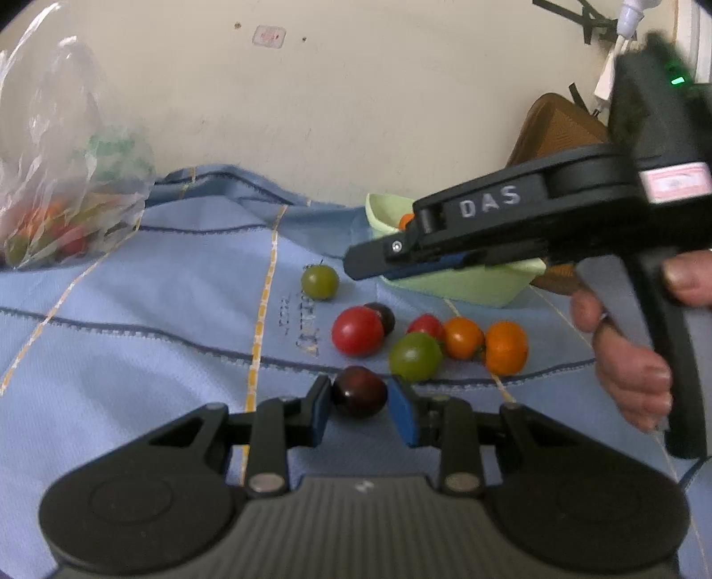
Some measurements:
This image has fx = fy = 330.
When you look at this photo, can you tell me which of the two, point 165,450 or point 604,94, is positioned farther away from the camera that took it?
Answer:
Point 604,94
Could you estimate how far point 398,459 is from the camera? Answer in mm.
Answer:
~148 millimetres
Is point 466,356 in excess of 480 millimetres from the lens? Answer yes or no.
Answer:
No
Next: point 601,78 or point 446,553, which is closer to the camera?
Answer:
Point 446,553
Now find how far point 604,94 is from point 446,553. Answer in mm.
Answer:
~617 millimetres
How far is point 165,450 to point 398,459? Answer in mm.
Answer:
~114 millimetres
